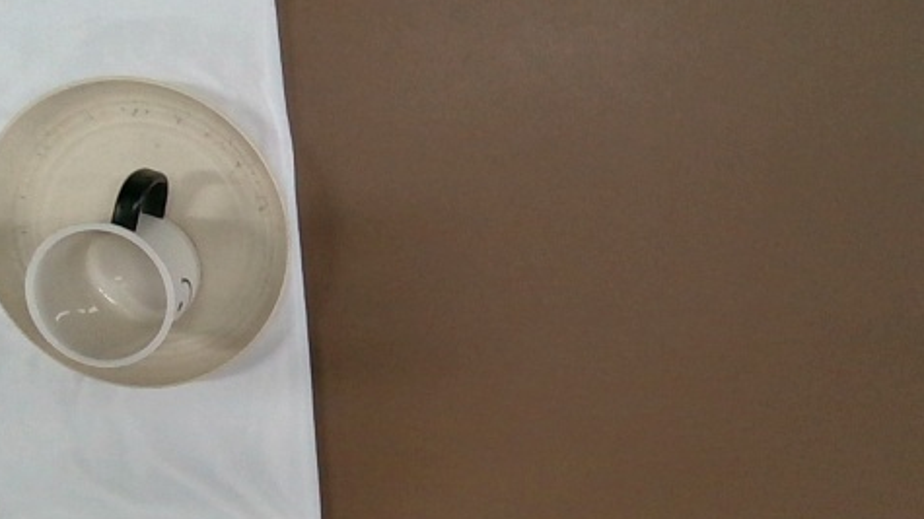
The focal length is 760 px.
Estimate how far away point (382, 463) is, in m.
0.619
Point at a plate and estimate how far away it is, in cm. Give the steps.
Position in the image: (242, 203)
Edges: (131, 80), (131, 383)
Span in pixels = 383 − 80 = 303 px
Real span ≈ 22.5 cm
Distance = focal length × real span ÷ span in pixels = 760 × 22.5 ÷ 303 = 56.4 cm
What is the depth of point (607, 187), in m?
0.562
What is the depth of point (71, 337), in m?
0.509
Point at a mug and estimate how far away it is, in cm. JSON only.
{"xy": [106, 292], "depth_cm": 57.0}
